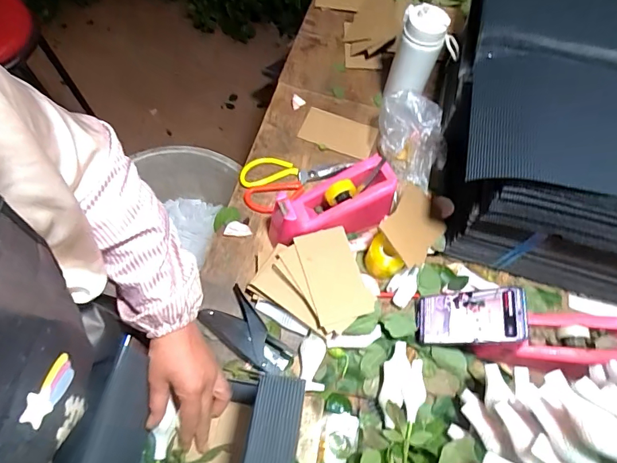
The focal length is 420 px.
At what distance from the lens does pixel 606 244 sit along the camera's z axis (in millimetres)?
549

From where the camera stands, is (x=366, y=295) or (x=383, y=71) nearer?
(x=366, y=295)

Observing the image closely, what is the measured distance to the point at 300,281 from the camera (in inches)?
24.19

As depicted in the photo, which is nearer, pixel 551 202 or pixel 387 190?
pixel 551 202

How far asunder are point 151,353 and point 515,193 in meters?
0.481

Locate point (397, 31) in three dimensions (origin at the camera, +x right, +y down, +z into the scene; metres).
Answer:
(0.181, -0.408, 0.855)

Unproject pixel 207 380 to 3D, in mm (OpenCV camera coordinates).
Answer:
(-122, 181, 511)

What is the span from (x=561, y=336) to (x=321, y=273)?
13.32 inches

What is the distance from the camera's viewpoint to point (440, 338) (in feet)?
1.990

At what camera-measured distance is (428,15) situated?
67.8 centimetres

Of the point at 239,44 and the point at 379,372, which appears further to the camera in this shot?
the point at 239,44

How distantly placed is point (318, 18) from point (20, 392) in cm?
93.8

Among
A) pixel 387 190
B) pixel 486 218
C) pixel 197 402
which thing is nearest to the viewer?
pixel 197 402

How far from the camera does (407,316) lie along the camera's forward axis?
0.646m

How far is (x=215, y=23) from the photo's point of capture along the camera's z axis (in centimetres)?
212.4

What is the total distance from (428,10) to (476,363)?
558mm

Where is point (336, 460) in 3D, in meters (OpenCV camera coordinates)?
(0.036, 0.294, 0.539)

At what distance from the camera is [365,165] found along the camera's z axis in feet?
2.111

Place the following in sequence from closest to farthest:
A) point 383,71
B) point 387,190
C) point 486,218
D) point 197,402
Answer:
point 197,402 → point 486,218 → point 387,190 → point 383,71

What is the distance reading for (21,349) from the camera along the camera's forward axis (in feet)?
0.862

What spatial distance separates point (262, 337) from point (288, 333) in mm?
46

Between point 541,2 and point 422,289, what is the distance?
2.255 ft

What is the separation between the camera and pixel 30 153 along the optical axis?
291mm
